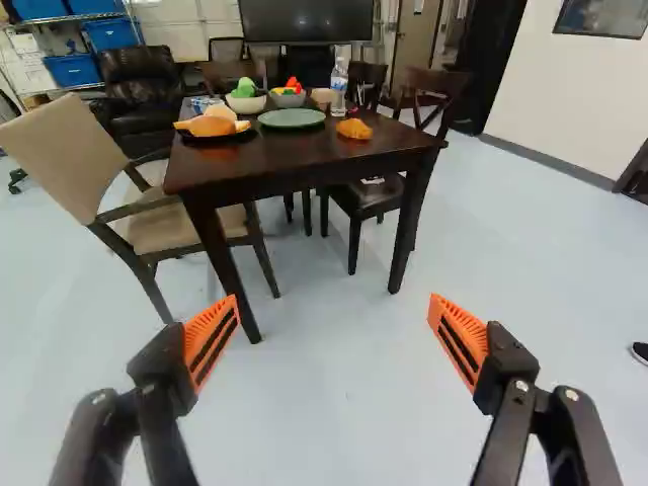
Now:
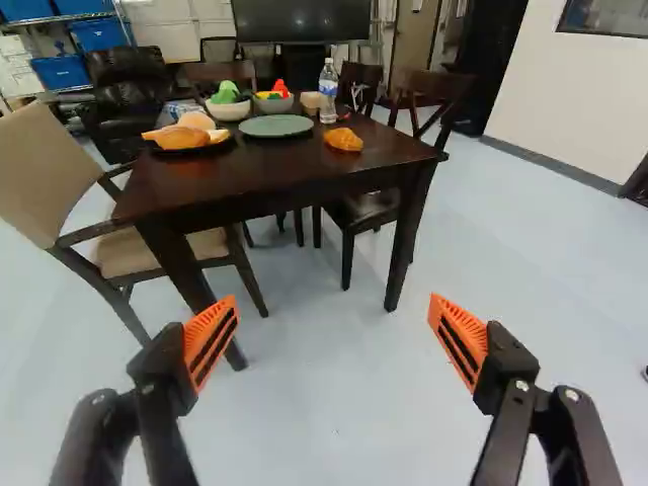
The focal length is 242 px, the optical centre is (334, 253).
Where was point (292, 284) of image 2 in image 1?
[301, 269]
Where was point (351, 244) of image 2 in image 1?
[358, 231]
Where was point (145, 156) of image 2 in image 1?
[177, 143]
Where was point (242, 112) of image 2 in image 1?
[259, 106]
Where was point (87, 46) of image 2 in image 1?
[99, 45]
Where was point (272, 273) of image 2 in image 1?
[282, 260]
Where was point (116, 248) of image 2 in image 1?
[147, 227]
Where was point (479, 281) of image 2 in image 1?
[477, 268]
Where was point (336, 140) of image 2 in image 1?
[347, 129]
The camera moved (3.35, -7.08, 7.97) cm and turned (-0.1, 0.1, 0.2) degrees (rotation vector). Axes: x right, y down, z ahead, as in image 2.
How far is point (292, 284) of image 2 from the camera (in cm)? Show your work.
Match in image 1: (301, 269)
Lens distortion: small
With the camera's turn undone = (301, 269) rotated by (0.1, -0.1, -0.2) degrees = (301, 269)
Disparity in y = 269 - 284 = -15 px
Pixels from centre = 269 - 253 = 16 px
Depth = (focal length * move down - pixels from centre * move ahead) / disparity = (242 * (-7.08) - 16 * 7.97) / (-15) = (-1713.36 - 127.52) / (-15) = -1840.88 / (-15) = 122.7 cm
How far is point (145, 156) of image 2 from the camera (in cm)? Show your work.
Match in image 1: (177, 143)
Lens distortion: small
With the camera's turn undone = (177, 143) rotated by (0.1, -0.1, -0.2) degrees = (176, 143)
Disparity in x = 176 - 145 = 31 px
Pixels from centre = 176 - 334 = -158 px
Depth = (focal length * move right - pixels from centre * move ahead) / disparity = (242 * 3.35 - (-158) * 7.97) / 31 = (810.7 - (-1259.26)) / 31 = 2069.96 / 31 = 66.8 cm
